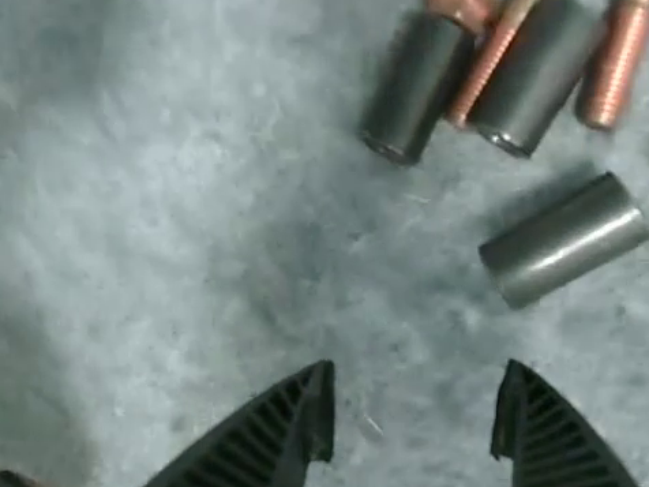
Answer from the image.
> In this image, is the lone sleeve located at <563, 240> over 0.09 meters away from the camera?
yes
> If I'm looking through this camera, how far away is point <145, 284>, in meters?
0.195
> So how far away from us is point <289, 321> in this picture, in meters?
0.172
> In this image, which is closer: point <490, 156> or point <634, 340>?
point <634, 340>
